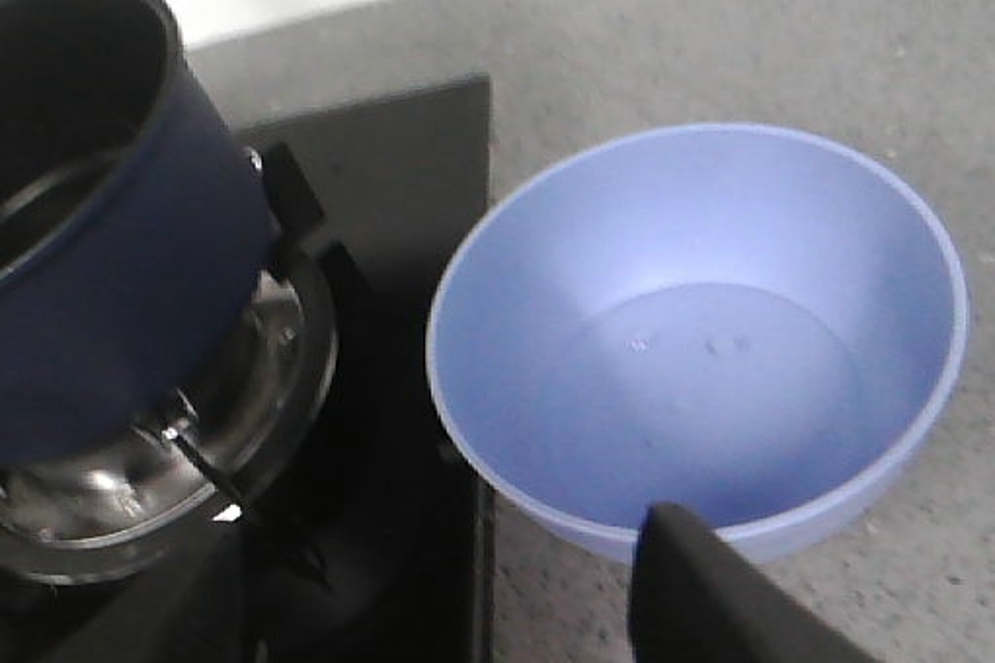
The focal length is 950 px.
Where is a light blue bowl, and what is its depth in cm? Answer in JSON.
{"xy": [713, 318], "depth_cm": 33.7}
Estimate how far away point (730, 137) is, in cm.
31.3
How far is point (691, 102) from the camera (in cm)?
42.5
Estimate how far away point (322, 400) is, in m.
0.38
